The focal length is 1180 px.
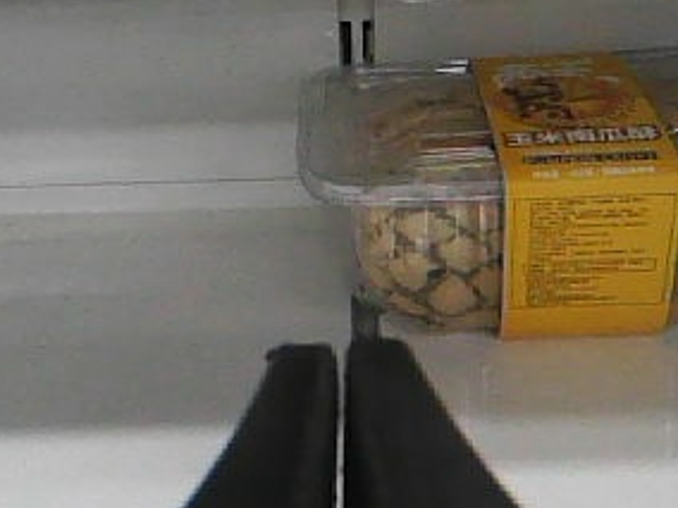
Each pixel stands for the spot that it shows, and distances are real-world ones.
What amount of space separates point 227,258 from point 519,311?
0.570 ft

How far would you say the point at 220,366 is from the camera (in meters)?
0.537

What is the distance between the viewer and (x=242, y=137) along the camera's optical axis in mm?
649

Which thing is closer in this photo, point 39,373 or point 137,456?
point 137,456

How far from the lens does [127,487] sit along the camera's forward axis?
1.530 feet

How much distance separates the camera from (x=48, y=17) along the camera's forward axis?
62.0 cm

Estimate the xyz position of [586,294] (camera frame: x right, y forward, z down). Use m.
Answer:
(0.106, 0.511, 0.017)

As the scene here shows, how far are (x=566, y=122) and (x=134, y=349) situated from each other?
0.730 feet

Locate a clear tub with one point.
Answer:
(581,184)

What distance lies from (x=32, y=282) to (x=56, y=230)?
5.6cm

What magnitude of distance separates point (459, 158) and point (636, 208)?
75 mm

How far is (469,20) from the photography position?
61.1 cm

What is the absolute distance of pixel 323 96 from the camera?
1.914ft

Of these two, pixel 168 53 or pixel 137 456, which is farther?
pixel 168 53

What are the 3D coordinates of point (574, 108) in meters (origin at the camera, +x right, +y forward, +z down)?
(0.105, 0.524, -0.065)

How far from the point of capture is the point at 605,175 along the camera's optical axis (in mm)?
474

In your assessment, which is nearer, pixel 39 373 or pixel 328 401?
pixel 328 401

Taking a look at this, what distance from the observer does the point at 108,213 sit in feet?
2.213
